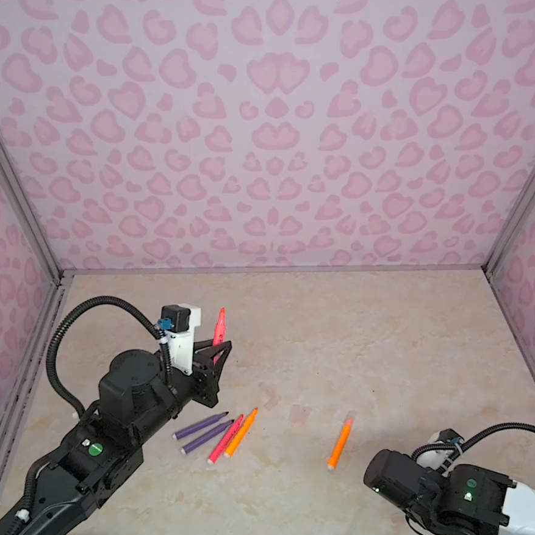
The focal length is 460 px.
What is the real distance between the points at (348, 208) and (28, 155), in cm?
74.3
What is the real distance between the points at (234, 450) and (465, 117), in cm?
83.5
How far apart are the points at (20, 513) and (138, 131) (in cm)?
77.7
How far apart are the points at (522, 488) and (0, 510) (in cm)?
86.1
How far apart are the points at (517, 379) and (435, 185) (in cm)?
48.1
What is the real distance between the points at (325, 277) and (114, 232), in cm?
56.2
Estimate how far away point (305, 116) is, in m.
0.953
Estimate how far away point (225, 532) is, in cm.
81.9
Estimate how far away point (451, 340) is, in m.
1.088
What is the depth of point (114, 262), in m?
1.245
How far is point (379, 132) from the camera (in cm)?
97.8
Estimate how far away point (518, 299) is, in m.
1.163
